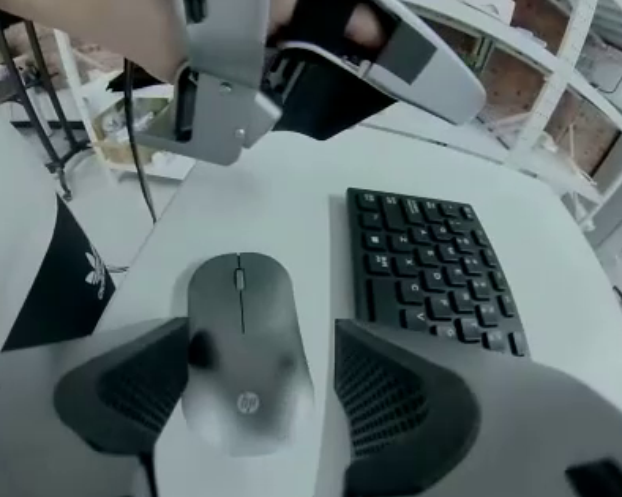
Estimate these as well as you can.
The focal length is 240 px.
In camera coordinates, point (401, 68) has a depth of 10 centimeters.
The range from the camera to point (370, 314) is 17 centimeters.
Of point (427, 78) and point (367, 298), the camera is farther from point (367, 298).
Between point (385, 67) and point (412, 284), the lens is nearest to point (385, 67).
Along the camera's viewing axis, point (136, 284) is 15 centimeters out.
